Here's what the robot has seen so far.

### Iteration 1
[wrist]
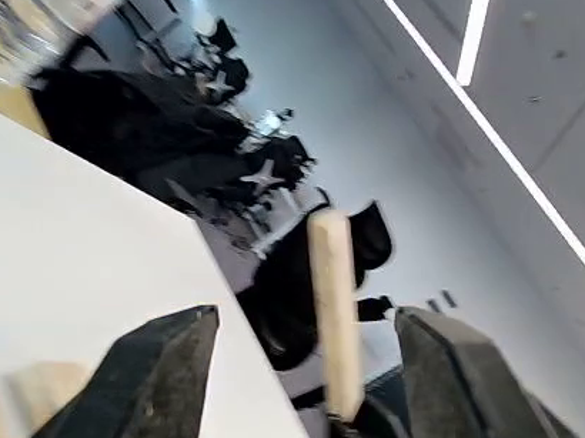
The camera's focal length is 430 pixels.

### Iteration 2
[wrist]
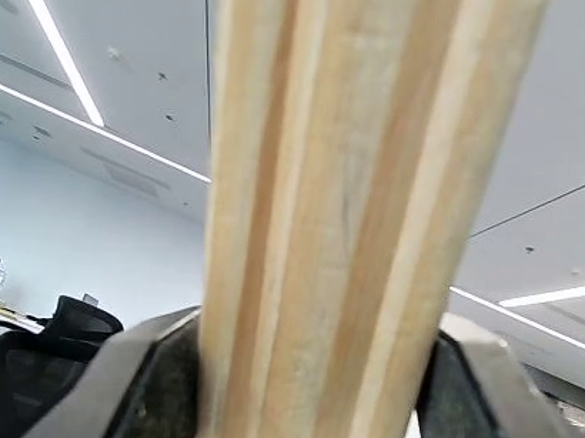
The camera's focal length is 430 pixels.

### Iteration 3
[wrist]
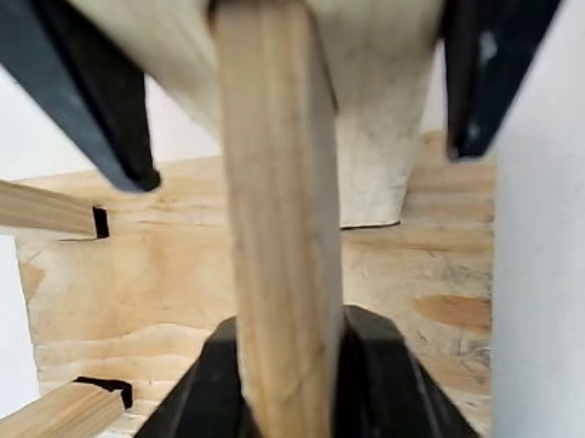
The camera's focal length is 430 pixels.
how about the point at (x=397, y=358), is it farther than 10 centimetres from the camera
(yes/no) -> No
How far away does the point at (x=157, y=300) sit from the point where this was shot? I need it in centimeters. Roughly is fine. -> Around 18 centimetres.
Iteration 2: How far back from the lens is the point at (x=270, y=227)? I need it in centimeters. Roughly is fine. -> About 7 centimetres.
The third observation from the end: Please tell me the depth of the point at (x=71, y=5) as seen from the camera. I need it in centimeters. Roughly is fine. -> Maybe 42 centimetres.
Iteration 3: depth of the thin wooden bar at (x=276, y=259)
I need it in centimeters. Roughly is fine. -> About 6 centimetres.
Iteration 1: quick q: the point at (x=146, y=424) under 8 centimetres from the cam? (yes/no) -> Yes
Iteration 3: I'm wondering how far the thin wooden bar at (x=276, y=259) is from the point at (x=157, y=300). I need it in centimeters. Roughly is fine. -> My estimate is 14 centimetres.
